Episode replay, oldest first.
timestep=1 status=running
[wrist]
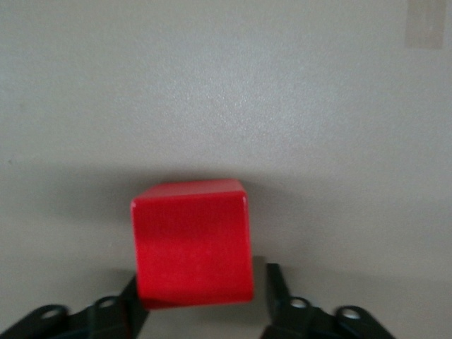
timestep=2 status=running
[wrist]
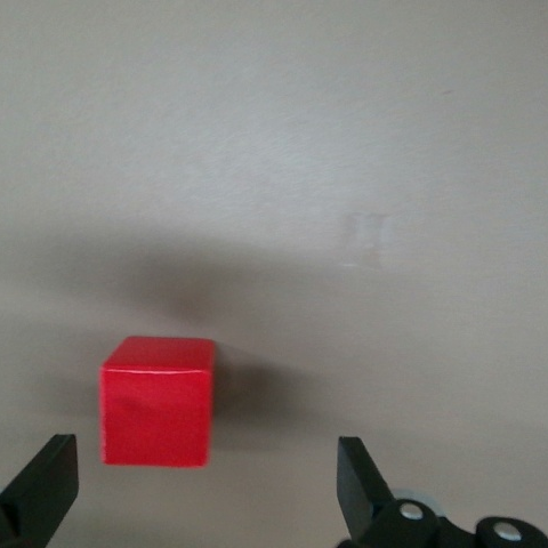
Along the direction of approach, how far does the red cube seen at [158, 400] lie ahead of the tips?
1.7cm.

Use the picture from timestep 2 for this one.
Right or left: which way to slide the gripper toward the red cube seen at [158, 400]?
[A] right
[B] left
B

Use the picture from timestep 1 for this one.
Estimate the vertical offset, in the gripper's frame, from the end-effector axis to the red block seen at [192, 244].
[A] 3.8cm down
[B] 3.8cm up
B

